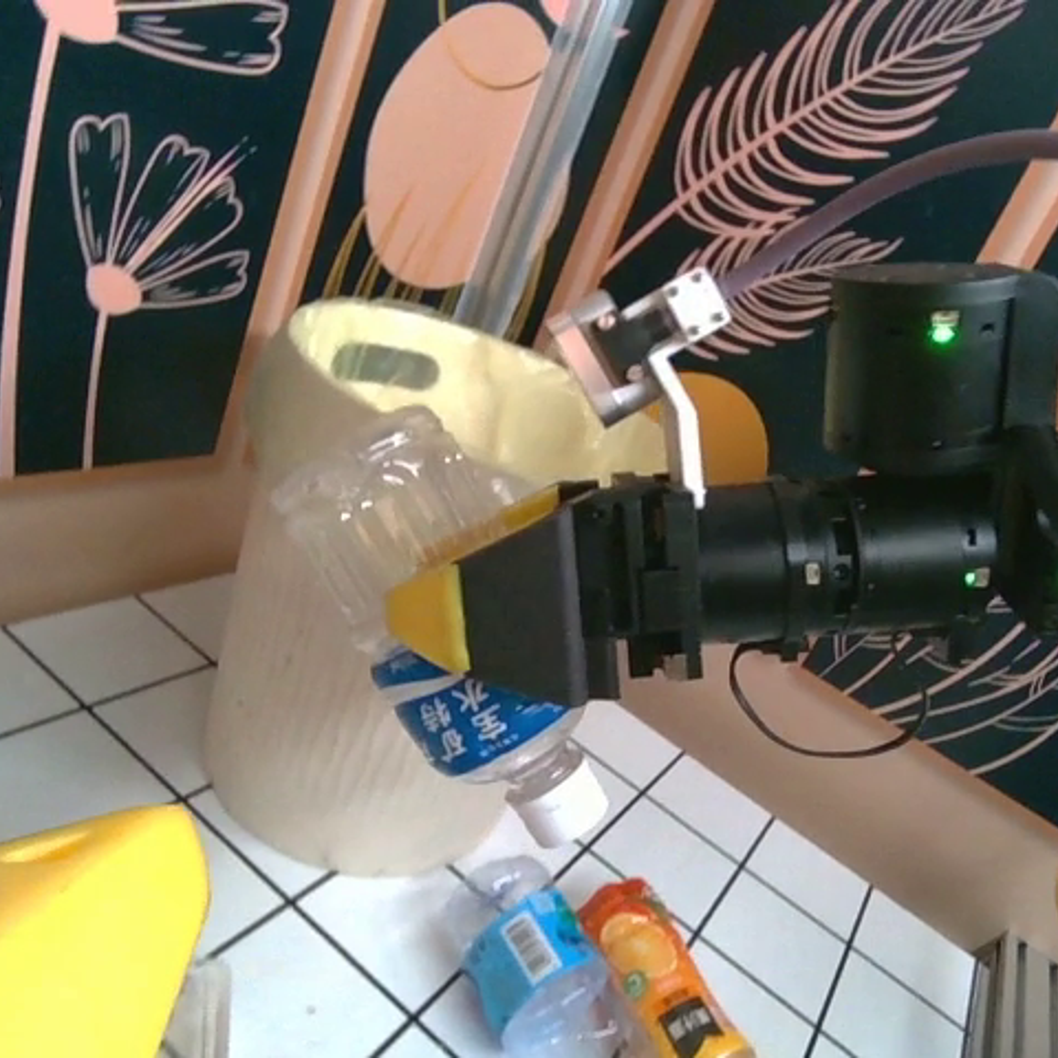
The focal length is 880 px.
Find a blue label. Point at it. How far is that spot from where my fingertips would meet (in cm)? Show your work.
Where the fingertips would meet: at (632, 851), depth ≈ 9.4 cm
Blue label: at (532, 946), depth ≈ 47.4 cm
Ahead = object depth - fingertip depth = 47.4 - 9.4 = 38.0 cm
Right of the fingertips ≈ -4.9 cm
Down from the fingertips ≈ 19.1 cm
Distance = √(ahead² + right² + down²) = √(38.0² + (-4.9)² + 19.1²) = 42.8 cm
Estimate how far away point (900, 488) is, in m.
0.297
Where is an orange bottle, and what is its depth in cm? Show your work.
Position in the image: (627, 920)
Edge pixels: (630, 1001), (692, 963)
Size in pixels = √((692 - 630)² + (1001 - 963)²) = 73 px
Actual size ≈ 4.3 cm
Depth = focal length × actual size / size in pixels = 880 × 4.3 / 73 = 51.8 cm
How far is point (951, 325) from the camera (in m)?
0.263
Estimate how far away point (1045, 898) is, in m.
0.767
